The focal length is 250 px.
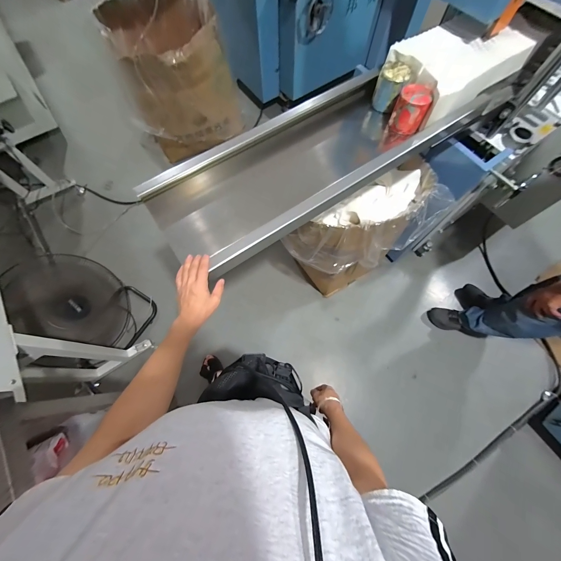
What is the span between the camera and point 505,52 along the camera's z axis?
68.9cm

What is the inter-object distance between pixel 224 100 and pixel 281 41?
0.518m

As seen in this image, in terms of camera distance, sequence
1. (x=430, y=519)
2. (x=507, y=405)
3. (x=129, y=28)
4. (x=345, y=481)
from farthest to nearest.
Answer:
(x=129, y=28) > (x=507, y=405) > (x=430, y=519) > (x=345, y=481)

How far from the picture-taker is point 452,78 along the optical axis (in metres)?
0.655

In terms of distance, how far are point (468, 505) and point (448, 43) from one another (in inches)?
67.89

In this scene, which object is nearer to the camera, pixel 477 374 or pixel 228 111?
pixel 477 374

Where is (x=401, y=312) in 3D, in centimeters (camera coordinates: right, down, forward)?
(67.8, 18.0, 140.2)

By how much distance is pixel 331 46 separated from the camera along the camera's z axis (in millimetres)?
1660

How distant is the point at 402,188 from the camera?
1.008 metres

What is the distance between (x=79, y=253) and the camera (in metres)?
1.673

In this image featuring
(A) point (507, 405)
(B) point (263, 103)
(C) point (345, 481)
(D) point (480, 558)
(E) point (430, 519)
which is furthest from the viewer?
(B) point (263, 103)

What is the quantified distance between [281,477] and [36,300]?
1297 millimetres

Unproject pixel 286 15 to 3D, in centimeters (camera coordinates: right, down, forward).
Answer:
(3.4, -153.8, 145.2)

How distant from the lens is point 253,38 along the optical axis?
61.03 inches

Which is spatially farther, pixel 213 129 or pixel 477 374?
pixel 213 129

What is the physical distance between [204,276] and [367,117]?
0.768m

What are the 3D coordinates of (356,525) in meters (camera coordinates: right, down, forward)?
(0.057, 0.184, 0.187)

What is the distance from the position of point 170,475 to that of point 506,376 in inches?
63.21

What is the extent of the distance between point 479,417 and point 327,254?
1.096 m

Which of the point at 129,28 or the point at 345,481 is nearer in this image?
the point at 345,481

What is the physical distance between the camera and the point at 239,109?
1.662 m

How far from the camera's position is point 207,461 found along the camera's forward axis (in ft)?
0.753

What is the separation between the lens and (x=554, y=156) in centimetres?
102.4
